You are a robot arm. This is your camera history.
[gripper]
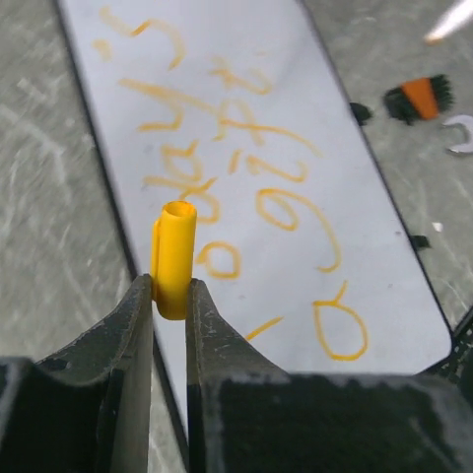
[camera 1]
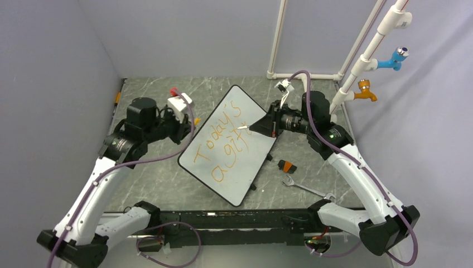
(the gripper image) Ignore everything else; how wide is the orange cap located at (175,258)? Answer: 1.3 cm.
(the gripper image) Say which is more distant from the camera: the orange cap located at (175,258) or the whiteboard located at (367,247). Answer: The whiteboard.
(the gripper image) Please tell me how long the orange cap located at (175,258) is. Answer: 4.0 cm.
